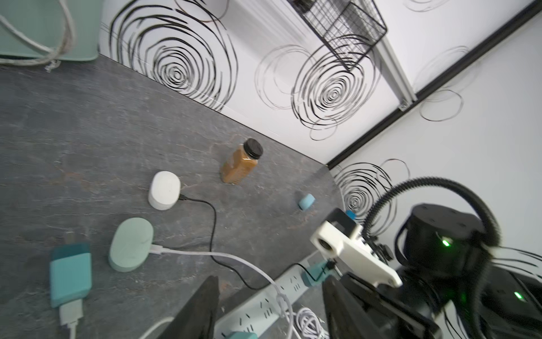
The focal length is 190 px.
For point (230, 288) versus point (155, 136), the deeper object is point (155, 136).
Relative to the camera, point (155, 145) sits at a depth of 14.1 inches.
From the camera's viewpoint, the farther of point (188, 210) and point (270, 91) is point (270, 91).
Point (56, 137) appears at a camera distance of 10.3 inches.
